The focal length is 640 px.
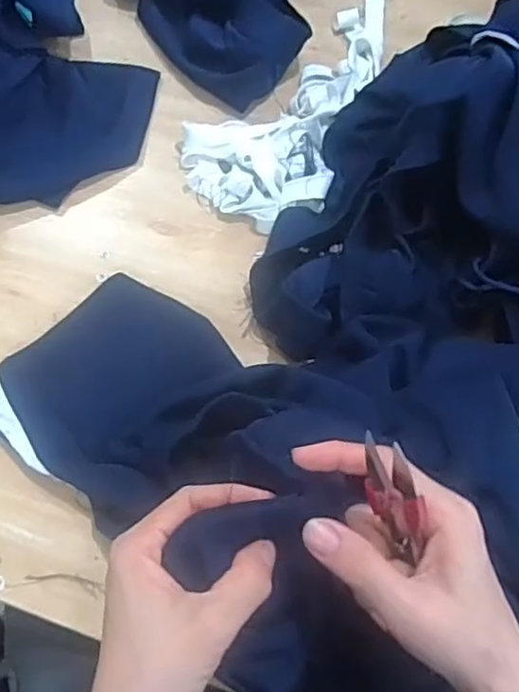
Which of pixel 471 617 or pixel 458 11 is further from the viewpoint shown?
pixel 458 11

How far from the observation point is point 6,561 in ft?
1.579

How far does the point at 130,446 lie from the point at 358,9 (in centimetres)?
55.2

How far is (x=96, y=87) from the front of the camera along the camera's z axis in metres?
0.659

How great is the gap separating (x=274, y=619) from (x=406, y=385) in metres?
0.232

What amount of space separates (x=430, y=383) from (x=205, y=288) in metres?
0.212

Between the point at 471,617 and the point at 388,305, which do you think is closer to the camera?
the point at 471,617

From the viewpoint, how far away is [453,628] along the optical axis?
0.286 m

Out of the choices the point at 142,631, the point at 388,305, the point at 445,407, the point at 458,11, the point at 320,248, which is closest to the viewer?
the point at 142,631

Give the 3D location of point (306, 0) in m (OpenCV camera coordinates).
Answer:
(0.053, -0.401, 0.729)

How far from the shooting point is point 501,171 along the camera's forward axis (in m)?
0.505

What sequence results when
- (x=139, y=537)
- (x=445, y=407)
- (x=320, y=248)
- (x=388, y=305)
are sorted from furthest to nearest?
(x=320, y=248)
(x=388, y=305)
(x=445, y=407)
(x=139, y=537)

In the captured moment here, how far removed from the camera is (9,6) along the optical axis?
633mm

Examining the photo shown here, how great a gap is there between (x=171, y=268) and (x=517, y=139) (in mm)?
303

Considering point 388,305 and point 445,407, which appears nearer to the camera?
point 445,407

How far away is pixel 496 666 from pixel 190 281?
39.1cm

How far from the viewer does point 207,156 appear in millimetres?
620

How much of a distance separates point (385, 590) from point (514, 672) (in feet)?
0.225

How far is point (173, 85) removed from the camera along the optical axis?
0.679 meters

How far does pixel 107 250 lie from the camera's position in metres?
0.595

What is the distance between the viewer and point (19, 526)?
1.611 feet

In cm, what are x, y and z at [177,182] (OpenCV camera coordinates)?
(-8.4, -16.5, 62.9)

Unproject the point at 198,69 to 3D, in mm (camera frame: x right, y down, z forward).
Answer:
(-66, -301, 674)
